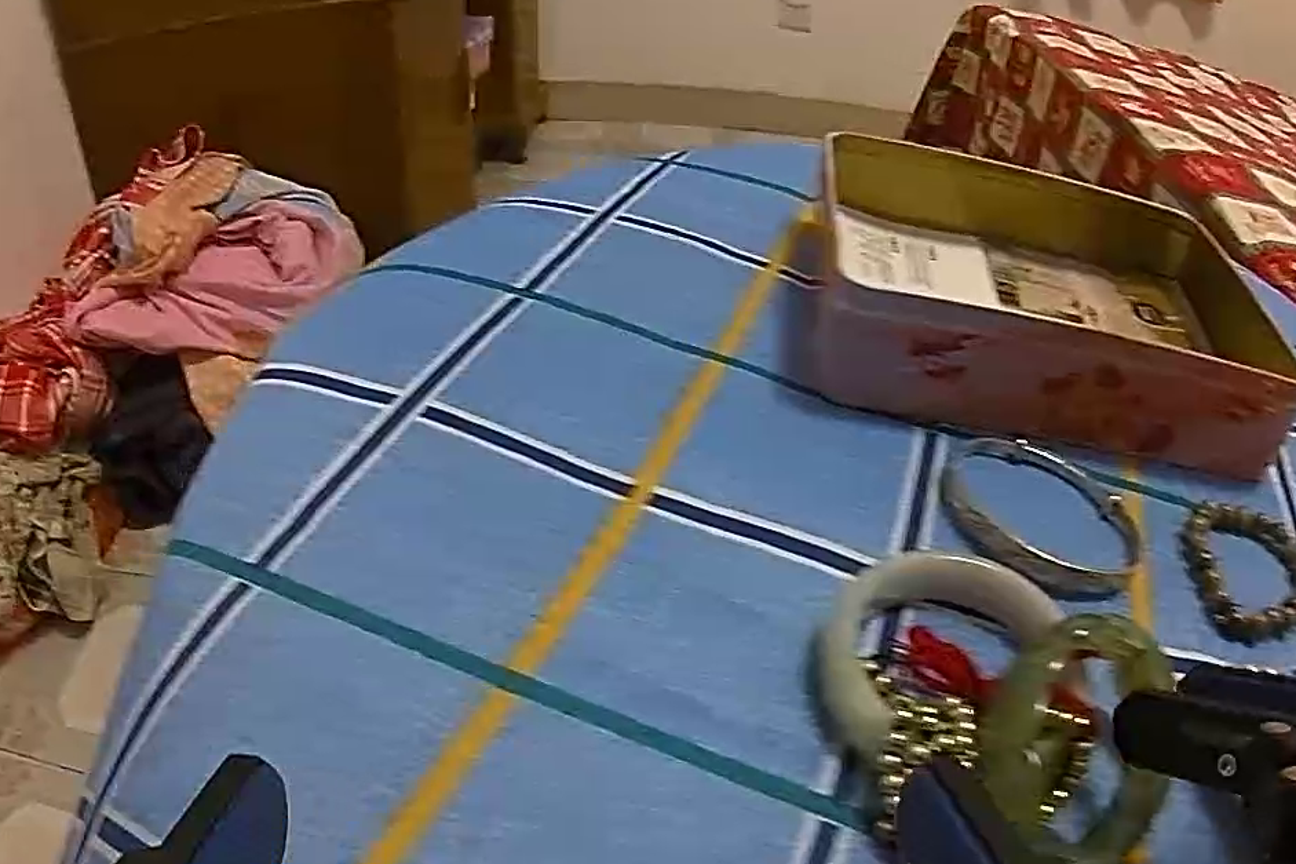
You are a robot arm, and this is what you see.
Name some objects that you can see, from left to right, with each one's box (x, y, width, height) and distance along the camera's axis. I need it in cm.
- white jade bangle: [814, 553, 248, 208]; 18.7 cm
- silver bangle: [941, 440, 204, 159]; 22.6 cm

